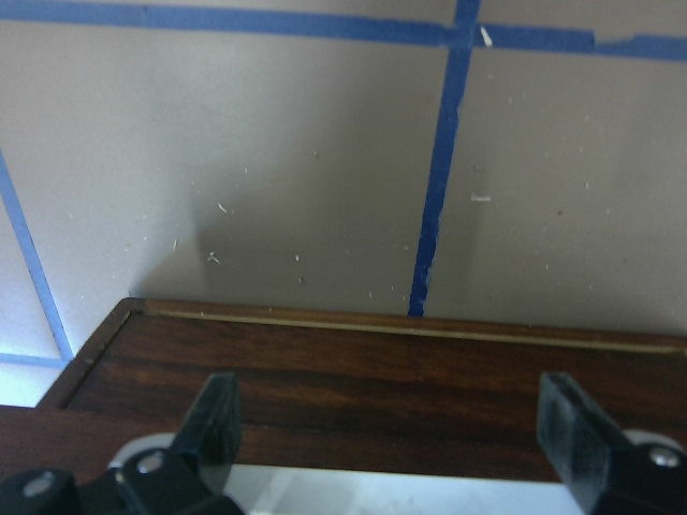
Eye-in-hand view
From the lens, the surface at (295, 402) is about 249 mm away.
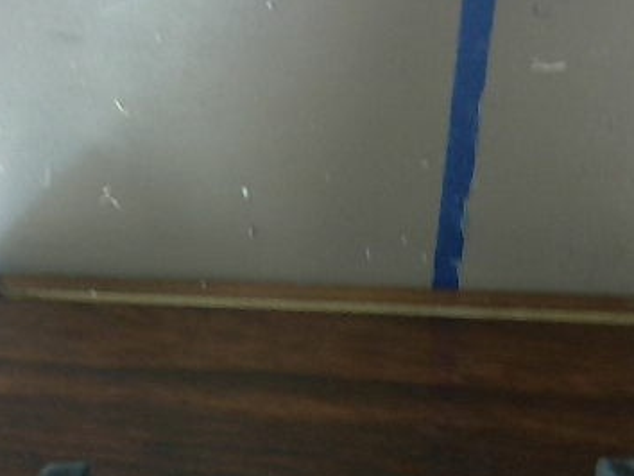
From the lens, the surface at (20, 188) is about 302 mm away.
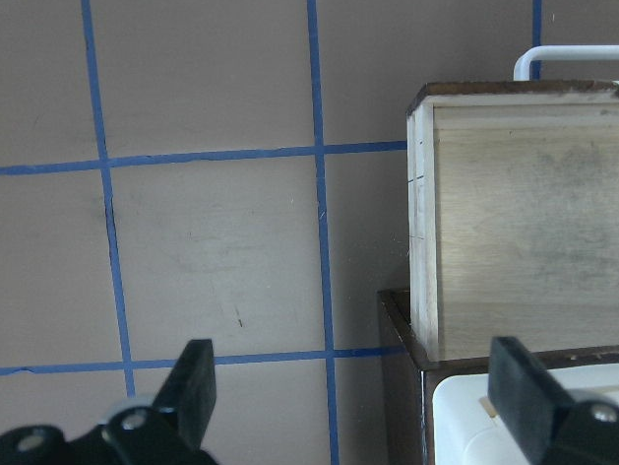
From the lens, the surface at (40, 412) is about 555 mm away.
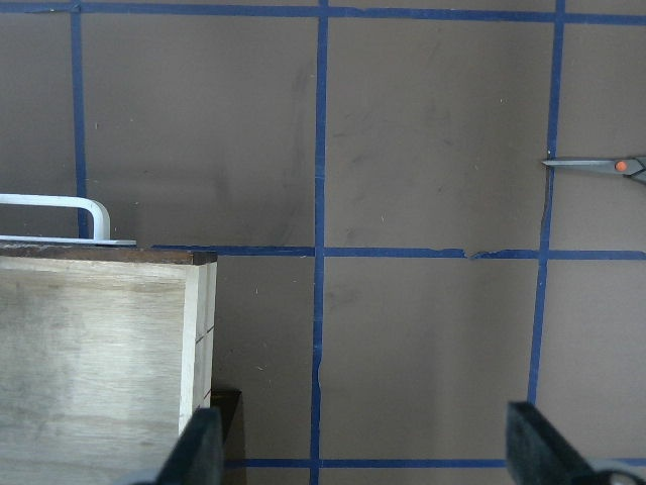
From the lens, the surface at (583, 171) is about 487 mm away.
